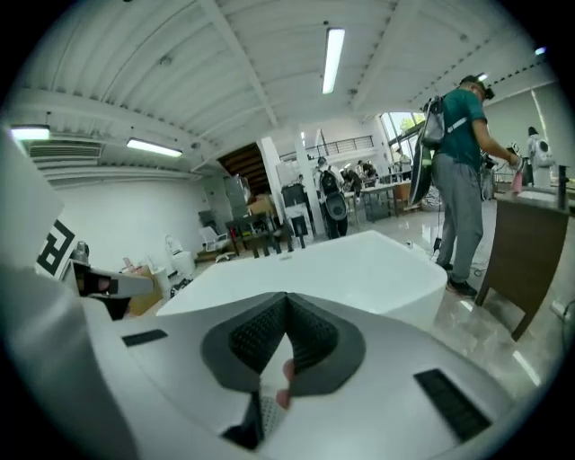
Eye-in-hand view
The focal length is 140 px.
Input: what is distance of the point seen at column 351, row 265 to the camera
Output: 2.1 ft
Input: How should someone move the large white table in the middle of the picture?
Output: Clear the way and lift with two people
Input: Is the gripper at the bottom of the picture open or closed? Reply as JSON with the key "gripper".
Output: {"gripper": "closed"}
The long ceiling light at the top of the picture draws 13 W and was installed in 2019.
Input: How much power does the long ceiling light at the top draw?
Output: 13 W
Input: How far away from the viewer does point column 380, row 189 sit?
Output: 8.5 ft
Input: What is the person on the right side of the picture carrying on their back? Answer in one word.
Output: Backpack
